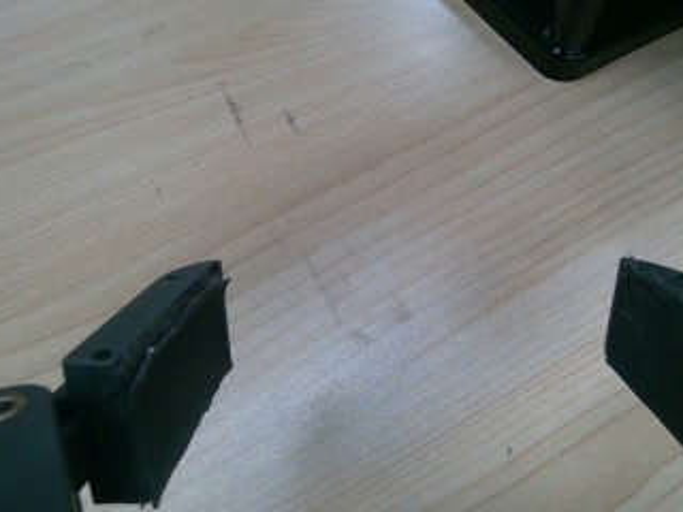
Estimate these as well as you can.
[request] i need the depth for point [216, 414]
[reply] 153 mm
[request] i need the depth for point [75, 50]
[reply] 241 mm
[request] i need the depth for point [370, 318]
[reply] 162 mm
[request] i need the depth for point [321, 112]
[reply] 206 mm
